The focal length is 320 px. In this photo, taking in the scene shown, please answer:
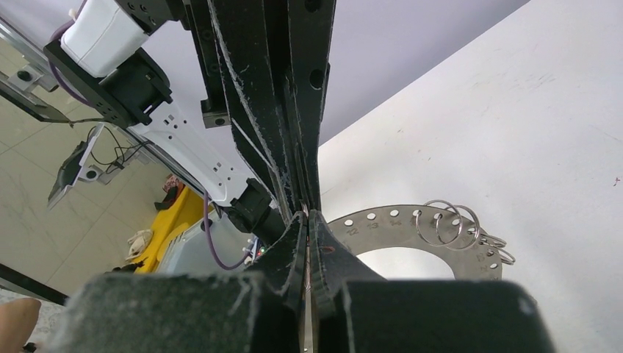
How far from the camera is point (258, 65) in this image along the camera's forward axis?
142 mm

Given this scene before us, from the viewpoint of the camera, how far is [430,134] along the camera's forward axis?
1.861 feet

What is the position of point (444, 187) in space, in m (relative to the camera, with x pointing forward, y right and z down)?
(0.460, 0.193, 0.012)

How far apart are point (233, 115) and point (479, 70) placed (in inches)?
23.08

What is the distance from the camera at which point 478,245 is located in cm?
16.8

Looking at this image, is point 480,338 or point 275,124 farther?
point 275,124

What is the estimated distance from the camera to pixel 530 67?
1.689 ft

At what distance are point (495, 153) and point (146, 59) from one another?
0.504 metres

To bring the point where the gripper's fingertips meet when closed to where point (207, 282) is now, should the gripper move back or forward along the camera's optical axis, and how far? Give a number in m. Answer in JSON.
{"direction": "back", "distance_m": 0.116}

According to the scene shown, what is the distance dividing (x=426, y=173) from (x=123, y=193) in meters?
3.262

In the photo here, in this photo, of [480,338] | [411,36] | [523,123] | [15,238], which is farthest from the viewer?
[15,238]

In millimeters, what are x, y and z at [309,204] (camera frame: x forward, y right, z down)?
(161, -1, 13)

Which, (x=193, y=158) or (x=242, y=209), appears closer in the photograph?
(x=193, y=158)

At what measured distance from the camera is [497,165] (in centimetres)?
42.4

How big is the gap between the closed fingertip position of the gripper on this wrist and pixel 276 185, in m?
0.030

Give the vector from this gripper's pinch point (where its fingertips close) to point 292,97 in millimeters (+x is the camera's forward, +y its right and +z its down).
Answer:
(4, -8, -57)

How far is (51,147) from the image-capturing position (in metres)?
2.626

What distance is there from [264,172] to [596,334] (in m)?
0.292

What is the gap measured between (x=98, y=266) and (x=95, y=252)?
118 millimetres

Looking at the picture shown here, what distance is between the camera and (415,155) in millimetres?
555

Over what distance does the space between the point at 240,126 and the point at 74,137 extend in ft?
11.199

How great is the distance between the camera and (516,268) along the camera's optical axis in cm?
32.1

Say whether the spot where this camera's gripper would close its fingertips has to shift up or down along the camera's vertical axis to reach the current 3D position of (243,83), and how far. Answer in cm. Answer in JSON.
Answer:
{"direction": "up", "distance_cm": 6.1}

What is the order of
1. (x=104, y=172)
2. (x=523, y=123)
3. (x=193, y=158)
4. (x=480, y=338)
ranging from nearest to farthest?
(x=480, y=338) → (x=523, y=123) → (x=193, y=158) → (x=104, y=172)

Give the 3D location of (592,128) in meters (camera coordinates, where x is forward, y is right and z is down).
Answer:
(0.373, 0.333, -0.060)

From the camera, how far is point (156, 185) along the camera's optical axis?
11.342 feet
